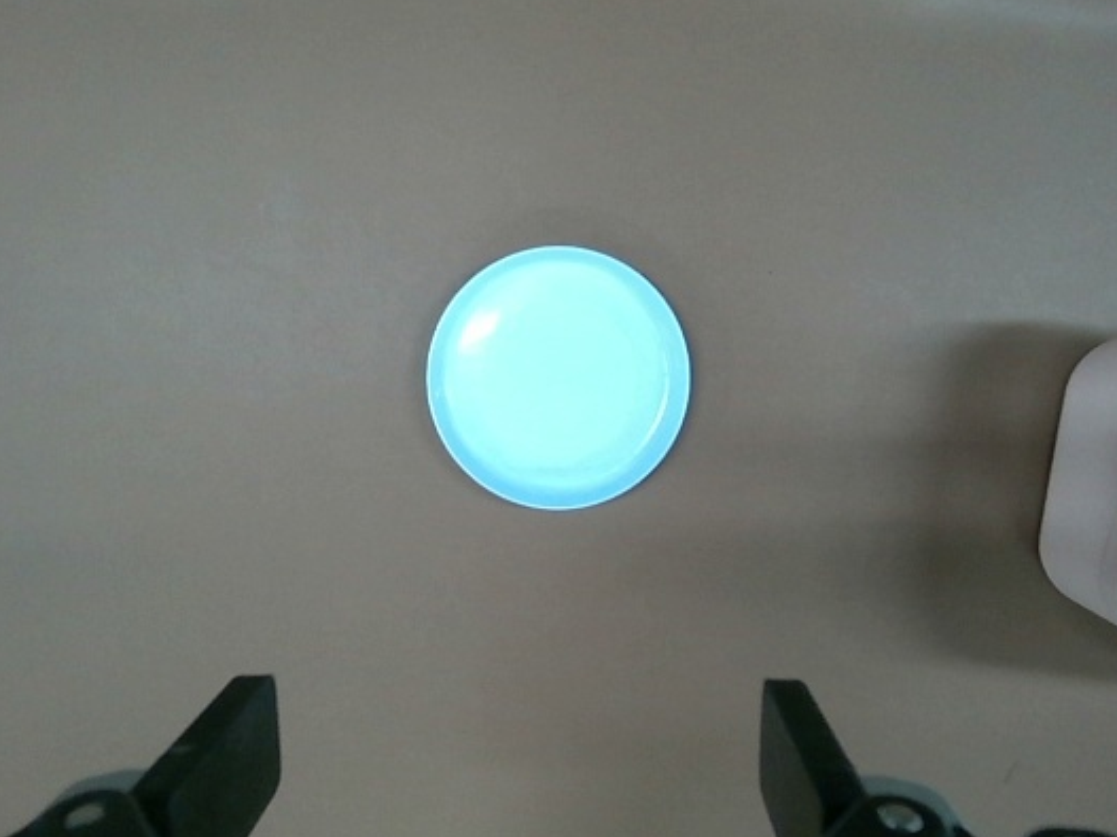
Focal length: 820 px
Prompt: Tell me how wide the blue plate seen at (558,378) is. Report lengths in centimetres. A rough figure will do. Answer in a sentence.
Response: Width-wise, the blue plate seen at (558,378) comes in at 19 centimetres.

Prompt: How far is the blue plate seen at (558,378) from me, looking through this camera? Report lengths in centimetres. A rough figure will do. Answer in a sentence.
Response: The blue plate seen at (558,378) is at a depth of 59 centimetres.

